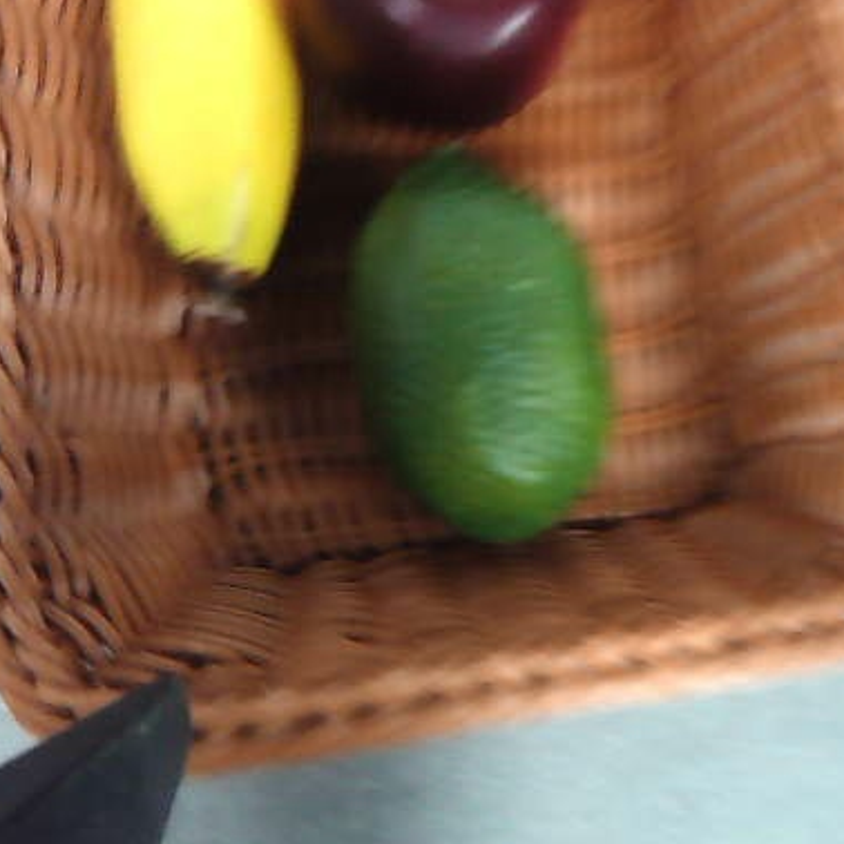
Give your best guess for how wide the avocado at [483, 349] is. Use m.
About 0.053 m, judging by the image.
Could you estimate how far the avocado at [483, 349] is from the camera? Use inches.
It's roughly 8.0 in from the lens.
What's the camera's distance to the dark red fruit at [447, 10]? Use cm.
Its depth is about 20.6 cm.
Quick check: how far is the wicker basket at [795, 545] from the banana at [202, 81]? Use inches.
The distance is about 6.3 in.
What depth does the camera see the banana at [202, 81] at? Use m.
Maybe 0.209 m.
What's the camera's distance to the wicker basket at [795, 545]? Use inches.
It's roughly 9.0 in from the lens.
